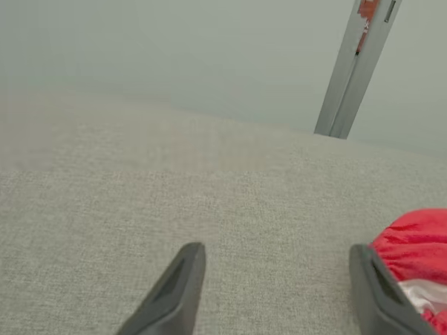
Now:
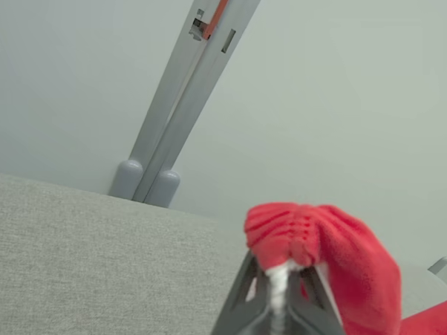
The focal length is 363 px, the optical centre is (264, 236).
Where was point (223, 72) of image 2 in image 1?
[388, 39]
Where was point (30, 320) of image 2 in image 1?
[299, 173]
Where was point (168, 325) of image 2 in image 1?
[384, 187]
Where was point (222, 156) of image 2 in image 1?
[390, 118]
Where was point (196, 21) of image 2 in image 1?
[362, 2]
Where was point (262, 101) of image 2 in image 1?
[425, 58]
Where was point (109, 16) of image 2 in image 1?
[297, 16]
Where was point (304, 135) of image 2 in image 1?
out of view
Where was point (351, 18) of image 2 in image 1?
out of view
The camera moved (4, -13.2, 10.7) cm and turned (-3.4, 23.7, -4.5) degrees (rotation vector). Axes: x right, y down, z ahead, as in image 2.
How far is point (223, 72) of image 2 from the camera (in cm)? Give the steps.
Match in image 1: (388, 39)
Lens distortion: small
Corrected for the turn = (388, 39) rotated by (3.4, -23.7, 4.5) degrees = (250, 27)
Shift in y = 27 − 72 = -45 px
Pixels from centre = 27 − 236 = -209 px
Depth = (focal length × move down − pixels from centre × move ahead) ÷ shift = (363 × (-13.2) − (-209) × 10.7) ÷ (-45) = (-4791.6 − (-2236.3)) ÷ (-45) = -2555.3 ÷ (-45) = 56.8 cm
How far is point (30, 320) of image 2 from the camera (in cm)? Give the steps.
Match in image 1: (299, 173)
Lens distortion: small
Corrected for the turn = (299, 173) rotated by (3.4, -23.7, 4.5) degrees = (151, 144)
Shift in y = 144 − 320 = -176 px
Pixels from centre = 144 − 236 = -92 px
Depth = (focal length × move down − pixels from centre × move ahead) ÷ shift = (363 × (-13.2) − (-92) × 10.7) ÷ (-176) = (-4791.6 − (-984.4)) ÷ (-176) = -3807.2 ÷ (-176) = 21.6 cm
